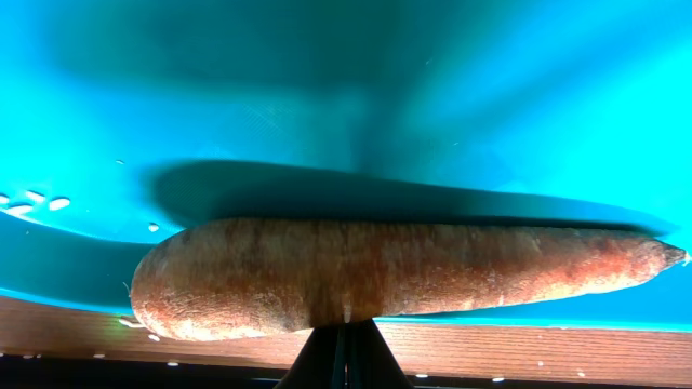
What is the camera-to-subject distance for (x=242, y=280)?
72mm

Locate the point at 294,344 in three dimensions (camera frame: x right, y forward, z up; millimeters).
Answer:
(-27, 175, -74)

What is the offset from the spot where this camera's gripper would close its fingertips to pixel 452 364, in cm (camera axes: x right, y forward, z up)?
(5.9, 9.9, -6.0)

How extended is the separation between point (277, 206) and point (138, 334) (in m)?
0.139

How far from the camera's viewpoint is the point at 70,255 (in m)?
0.094

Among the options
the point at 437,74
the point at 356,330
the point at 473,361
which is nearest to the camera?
the point at 437,74

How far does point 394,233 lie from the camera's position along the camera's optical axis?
80 millimetres

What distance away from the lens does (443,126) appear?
0.211 feet

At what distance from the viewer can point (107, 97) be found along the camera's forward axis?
0.202ft

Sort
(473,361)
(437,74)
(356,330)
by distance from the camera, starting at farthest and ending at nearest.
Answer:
(473,361) > (356,330) > (437,74)

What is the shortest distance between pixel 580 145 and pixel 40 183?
115mm

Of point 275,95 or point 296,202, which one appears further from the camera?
point 296,202

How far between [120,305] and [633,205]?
0.131 meters

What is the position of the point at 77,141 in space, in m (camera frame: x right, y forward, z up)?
(-0.054, 0.069, 0.011)

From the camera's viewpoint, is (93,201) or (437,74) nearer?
(437,74)

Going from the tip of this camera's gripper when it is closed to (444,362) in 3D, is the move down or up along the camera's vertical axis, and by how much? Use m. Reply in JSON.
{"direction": "down", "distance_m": 0.057}

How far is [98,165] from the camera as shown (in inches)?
2.94

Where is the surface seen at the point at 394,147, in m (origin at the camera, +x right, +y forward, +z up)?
(0.009, 0.068, 0.009)

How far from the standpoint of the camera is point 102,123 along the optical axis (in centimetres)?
6.6

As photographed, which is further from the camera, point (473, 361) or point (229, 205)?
point (473, 361)

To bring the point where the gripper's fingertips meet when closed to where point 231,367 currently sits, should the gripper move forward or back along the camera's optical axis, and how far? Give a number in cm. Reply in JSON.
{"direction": "forward", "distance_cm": 11.9}

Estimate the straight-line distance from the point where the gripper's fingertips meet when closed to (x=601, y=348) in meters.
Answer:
0.146

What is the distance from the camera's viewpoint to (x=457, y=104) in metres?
0.060

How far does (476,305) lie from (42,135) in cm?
9.7

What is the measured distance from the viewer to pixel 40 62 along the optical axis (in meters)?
0.056

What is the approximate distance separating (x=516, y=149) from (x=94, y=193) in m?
0.094
